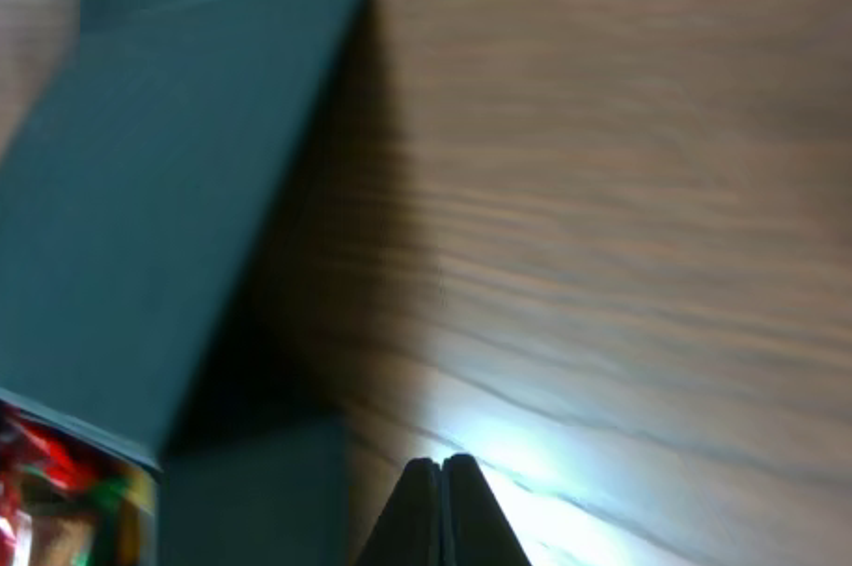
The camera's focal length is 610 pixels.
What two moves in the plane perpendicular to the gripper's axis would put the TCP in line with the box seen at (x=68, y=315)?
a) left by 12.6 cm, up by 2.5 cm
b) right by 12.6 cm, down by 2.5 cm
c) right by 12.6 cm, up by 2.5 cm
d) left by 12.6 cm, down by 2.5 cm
d
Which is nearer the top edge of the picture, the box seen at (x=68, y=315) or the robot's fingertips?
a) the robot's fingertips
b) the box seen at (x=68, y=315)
b
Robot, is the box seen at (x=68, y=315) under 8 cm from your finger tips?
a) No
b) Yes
a
